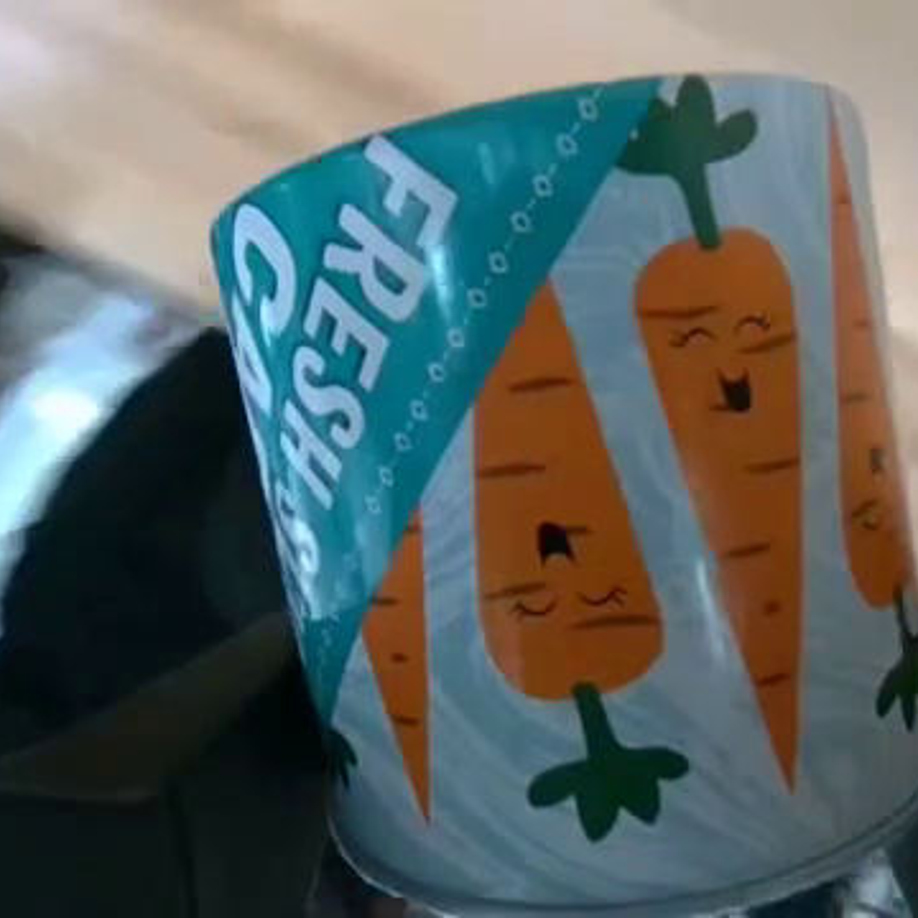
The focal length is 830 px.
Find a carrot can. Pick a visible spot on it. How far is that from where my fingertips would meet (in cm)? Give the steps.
Where the fingertips would meet: pixel (600, 605), depth: about 10.9 cm
Carrot can: pixel (552, 284), depth: about 5.8 cm
Forward = object depth - fingertip depth = 5.8 - 10.9 = -5.1 cm
Right of the fingertips: about -0.8 cm
Down from the fingertips: about -3.1 cm
Straight-line distance = sqrt(forward^2 + right^2 + down^2) = sqrt((-5.1)^2 + (-0.8)^2 + (-3.1)^2) = 6.0 cm
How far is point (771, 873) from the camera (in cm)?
6.2
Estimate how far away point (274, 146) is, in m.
0.22
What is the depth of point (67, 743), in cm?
6.3
